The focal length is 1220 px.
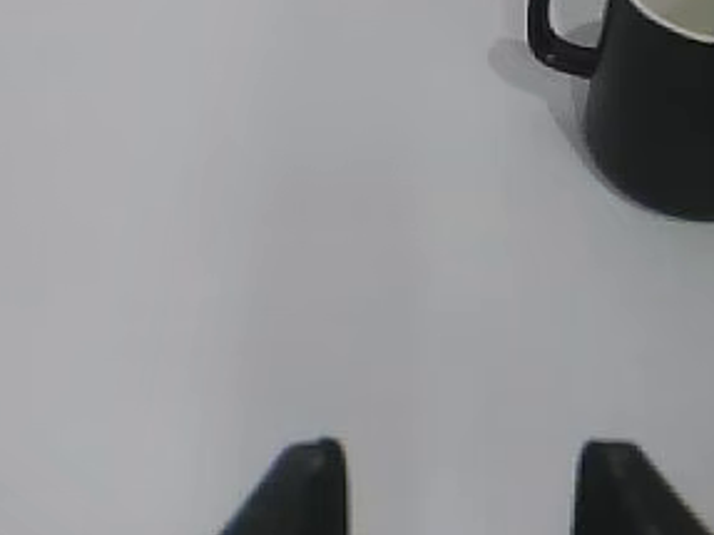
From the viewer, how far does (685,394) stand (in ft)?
1.32

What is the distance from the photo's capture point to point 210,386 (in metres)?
0.42

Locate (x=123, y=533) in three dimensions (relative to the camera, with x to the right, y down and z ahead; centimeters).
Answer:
(-7.1, 8.1, 38.5)

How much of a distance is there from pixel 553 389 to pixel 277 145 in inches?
6.10

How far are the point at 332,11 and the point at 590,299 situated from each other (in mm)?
191

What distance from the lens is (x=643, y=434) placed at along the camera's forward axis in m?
0.39

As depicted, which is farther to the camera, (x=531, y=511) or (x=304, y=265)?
(x=304, y=265)

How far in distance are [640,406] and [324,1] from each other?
24.4cm

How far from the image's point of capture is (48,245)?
18.15 inches

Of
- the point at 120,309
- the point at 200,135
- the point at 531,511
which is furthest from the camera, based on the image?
the point at 200,135

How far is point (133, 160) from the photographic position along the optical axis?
48.6 cm

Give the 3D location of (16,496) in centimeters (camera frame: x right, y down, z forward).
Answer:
(-10.6, 7.1, 39.5)

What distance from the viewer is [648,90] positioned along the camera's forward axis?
0.41 metres

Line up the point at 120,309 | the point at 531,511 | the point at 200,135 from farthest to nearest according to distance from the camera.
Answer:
1. the point at 200,135
2. the point at 120,309
3. the point at 531,511

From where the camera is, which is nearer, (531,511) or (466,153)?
(531,511)

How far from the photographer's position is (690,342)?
414 mm

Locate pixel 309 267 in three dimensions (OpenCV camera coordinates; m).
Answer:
(-0.017, 0.000, 0.446)

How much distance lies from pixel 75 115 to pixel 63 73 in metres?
0.03

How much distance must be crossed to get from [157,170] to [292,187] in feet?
0.18

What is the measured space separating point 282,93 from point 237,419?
157 millimetres

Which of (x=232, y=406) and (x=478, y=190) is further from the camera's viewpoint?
(x=478, y=190)

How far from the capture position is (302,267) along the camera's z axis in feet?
1.46

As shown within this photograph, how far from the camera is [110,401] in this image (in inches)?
16.36
